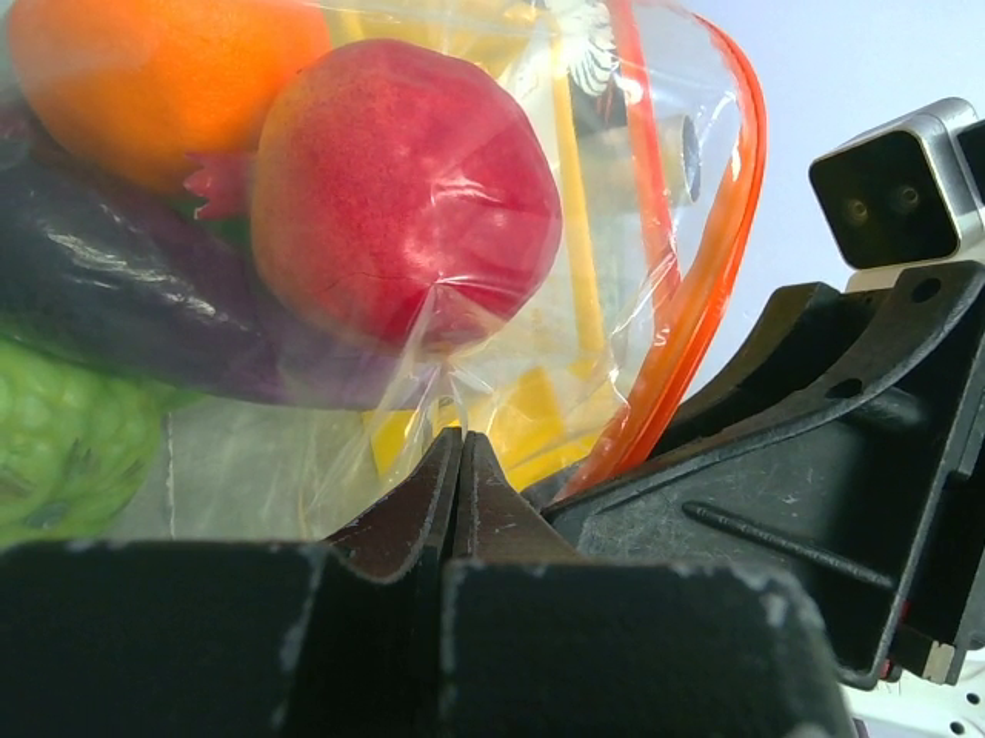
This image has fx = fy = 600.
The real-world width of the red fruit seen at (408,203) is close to 7.4 cm.
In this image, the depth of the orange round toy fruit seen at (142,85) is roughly 14.2 cm.
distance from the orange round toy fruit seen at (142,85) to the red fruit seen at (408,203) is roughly 7.3 cm
